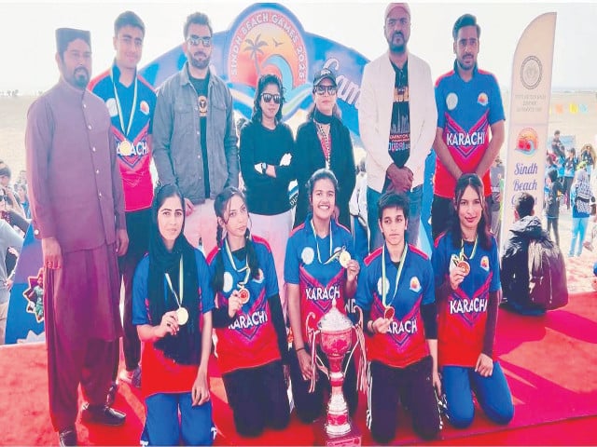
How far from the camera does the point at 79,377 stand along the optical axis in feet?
9.31

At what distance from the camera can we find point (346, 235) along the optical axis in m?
3.15

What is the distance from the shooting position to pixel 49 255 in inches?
103

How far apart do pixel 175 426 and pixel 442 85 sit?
3029mm

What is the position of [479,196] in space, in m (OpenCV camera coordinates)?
(1.09, -0.16, 2.98)

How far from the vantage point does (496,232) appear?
672 centimetres

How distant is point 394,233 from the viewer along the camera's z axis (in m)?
2.84

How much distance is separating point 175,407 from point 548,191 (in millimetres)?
7433

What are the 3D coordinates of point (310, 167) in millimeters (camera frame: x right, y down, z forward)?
(84, -409, 3607)

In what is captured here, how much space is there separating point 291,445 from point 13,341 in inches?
127

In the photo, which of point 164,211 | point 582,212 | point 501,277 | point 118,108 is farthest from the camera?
point 582,212

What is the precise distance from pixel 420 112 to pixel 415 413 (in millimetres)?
2123

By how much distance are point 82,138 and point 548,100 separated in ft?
16.6

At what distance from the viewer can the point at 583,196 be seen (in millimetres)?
7461

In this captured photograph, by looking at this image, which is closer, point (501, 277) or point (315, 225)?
point (315, 225)

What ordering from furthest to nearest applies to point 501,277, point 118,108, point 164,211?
point 501,277 > point 118,108 > point 164,211

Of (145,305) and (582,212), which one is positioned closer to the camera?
(145,305)

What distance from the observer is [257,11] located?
4793mm

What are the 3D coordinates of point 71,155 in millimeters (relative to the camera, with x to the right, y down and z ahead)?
(-1215, -362, 2666)

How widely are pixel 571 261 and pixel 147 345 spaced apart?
7.50 m

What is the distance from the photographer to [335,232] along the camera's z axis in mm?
3109

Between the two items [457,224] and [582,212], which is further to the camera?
[582,212]

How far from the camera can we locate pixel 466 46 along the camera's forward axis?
147 inches
